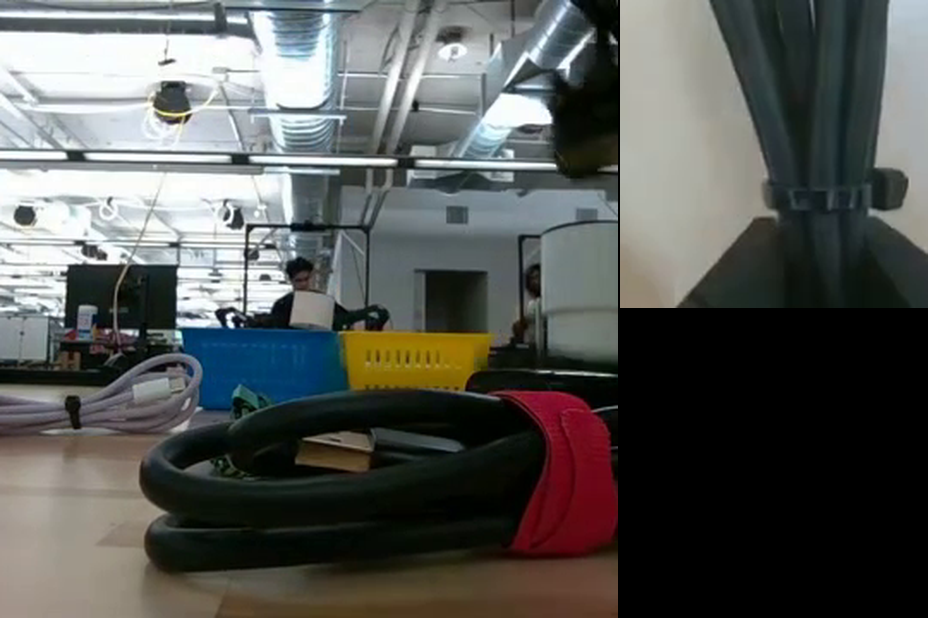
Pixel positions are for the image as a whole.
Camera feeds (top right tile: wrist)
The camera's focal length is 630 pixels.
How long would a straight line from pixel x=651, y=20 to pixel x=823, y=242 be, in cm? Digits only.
6.4

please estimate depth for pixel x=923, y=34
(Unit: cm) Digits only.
13.1

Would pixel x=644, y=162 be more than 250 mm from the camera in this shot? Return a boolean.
false

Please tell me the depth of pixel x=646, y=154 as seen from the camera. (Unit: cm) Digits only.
13.0

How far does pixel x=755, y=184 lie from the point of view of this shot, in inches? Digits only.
5.2

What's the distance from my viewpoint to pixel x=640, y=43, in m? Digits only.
0.129

